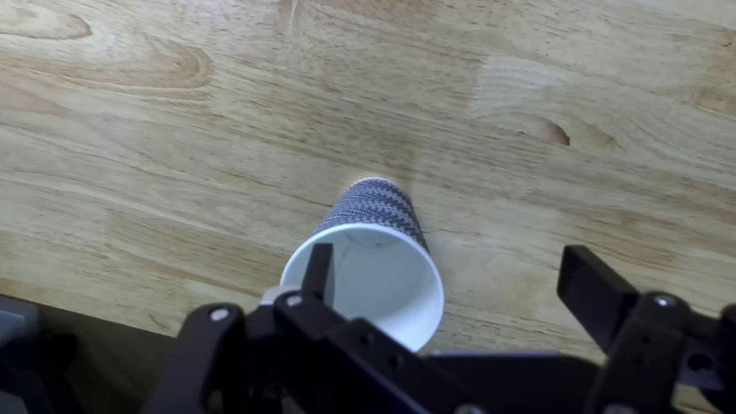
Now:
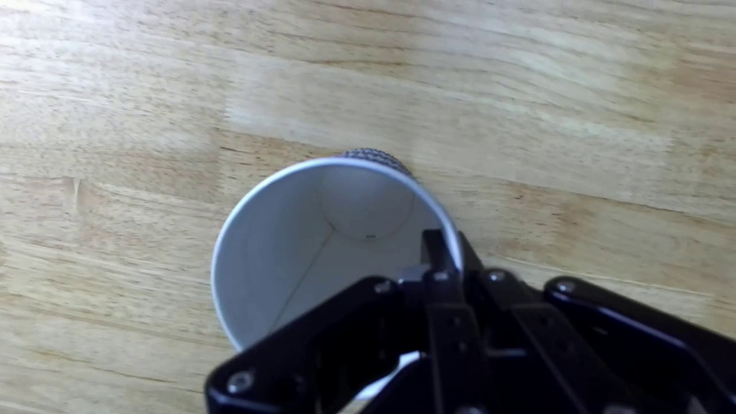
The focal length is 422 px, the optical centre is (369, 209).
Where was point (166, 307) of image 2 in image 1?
[360, 137]
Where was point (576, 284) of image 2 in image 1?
on the gripper
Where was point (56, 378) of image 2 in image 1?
[243, 200]
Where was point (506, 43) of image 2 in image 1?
out of view
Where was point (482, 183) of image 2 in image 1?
[696, 27]
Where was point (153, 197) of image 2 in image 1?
[368, 22]
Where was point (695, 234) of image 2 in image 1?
out of view
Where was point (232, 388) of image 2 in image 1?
on the gripper
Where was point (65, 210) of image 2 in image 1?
[279, 30]
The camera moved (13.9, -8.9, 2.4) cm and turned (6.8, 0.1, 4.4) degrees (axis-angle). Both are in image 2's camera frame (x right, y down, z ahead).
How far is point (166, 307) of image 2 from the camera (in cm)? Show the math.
Match in image 1: (360, 137)
Lens distortion: small
Without the rotation = (360, 137) rotated by (-6.8, -0.1, -4.4) degrees = (356, 189)
Disparity in x = 356 - 166 = 190 px
Pixels from centre = 356 - 369 = -13 px
Depth = (focal length * move right - pixels from centre * move ahead) / disparity = (422 * 13.9 - (-13) * 2.4) / 190 = (5865.8 - (-31.2)) / 190 = 5897 / 190 = 31.0 cm
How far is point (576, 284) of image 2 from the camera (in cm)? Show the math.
Match in image 1: it moves with the camera, so can't triangulate
Depth ≈ 12.0 cm
